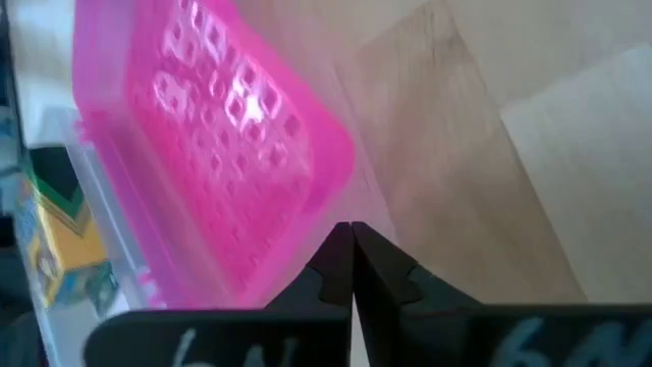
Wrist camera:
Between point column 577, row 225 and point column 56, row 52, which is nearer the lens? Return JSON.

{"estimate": "point column 577, row 225"}

